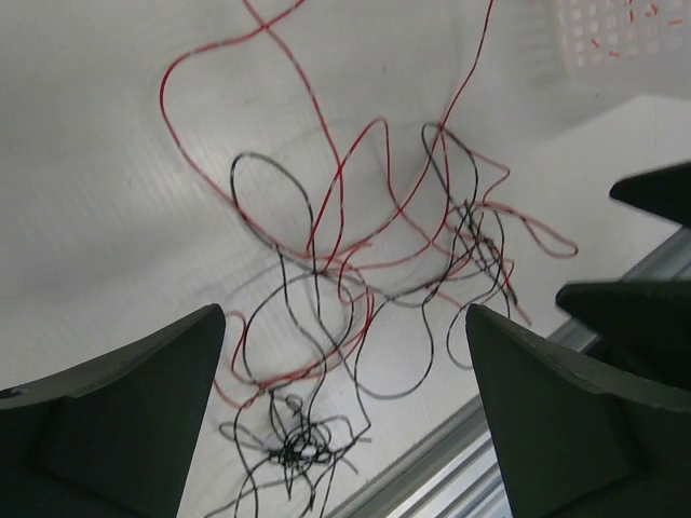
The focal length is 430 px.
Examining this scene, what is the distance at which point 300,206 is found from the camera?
24.3 centimetres

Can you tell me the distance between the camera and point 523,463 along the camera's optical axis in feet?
0.330

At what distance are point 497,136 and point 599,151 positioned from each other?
0.129 meters

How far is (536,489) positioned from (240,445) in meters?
0.201

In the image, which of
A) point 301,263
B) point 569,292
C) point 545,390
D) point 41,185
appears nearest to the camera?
point 545,390

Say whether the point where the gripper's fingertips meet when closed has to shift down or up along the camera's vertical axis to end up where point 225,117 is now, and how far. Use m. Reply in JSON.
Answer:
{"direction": "up", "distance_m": 0.095}

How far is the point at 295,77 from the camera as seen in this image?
0.746 ft

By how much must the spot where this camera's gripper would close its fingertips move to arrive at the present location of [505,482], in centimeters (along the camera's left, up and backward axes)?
(-4.9, -4.1, 3.7)

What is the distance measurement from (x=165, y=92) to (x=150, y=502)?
17.8 cm

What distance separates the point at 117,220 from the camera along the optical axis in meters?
0.203

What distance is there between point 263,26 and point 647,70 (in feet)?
0.780

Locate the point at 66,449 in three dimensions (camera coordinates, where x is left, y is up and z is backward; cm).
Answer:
(4.3, -2.9, -6.9)

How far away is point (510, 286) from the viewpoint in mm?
338

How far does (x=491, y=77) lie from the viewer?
287 mm

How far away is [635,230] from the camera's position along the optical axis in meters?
0.409

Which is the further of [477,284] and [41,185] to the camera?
[477,284]

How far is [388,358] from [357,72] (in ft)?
0.610

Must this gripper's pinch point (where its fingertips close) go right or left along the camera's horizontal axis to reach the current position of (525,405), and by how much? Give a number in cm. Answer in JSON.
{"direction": "right", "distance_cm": 4.8}

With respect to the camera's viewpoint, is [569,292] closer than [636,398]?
No

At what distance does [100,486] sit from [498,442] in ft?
0.323

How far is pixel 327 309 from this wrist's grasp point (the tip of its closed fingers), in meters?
0.116

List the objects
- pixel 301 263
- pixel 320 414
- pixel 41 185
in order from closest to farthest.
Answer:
pixel 41 185 → pixel 301 263 → pixel 320 414

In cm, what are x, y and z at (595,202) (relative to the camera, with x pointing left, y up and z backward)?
(-23.7, 6.0, -36.9)

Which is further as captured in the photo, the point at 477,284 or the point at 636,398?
the point at 477,284

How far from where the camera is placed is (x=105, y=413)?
7.9 centimetres

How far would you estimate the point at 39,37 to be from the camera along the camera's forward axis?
17.8 centimetres

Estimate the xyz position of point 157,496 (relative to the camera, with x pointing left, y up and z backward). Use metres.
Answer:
(0.041, -0.054, -0.100)
